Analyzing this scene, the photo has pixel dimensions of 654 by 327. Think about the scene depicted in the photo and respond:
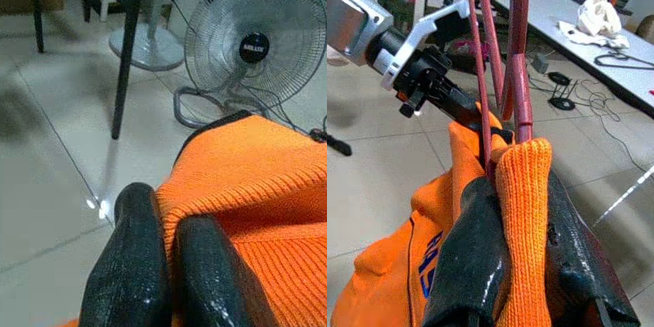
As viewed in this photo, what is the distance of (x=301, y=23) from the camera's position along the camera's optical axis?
109.5 centimetres

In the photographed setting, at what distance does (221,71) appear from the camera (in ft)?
3.785

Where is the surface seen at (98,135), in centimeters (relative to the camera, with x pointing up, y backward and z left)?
(9.2, -106.3, 21.9)

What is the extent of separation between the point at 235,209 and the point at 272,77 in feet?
3.891

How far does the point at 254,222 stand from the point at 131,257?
48 millimetres

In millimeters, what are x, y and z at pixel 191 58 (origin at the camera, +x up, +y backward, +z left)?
(362, -1130, -95)

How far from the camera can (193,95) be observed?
134.7 cm

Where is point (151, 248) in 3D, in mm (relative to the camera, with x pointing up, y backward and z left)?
(-18, -67, 3)

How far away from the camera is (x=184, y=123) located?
121.9 centimetres

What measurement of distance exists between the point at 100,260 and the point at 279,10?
119.4 centimetres

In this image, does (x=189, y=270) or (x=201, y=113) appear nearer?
(x=189, y=270)

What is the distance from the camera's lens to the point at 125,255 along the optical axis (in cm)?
6.4

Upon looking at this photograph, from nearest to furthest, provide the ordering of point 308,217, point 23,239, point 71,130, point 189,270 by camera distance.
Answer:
point 189,270
point 308,217
point 23,239
point 71,130

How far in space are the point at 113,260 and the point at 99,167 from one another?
0.945 meters

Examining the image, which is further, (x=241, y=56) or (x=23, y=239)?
(x=241, y=56)

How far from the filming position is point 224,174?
0.093m

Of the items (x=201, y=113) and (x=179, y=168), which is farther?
(x=201, y=113)

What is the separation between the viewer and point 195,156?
12.6cm

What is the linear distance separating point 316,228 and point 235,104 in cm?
127.5

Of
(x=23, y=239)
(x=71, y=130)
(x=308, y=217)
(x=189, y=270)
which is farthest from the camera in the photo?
(x=71, y=130)

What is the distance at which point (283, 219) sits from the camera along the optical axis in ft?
0.342

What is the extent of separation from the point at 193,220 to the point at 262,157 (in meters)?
0.034

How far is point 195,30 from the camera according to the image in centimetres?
109.0
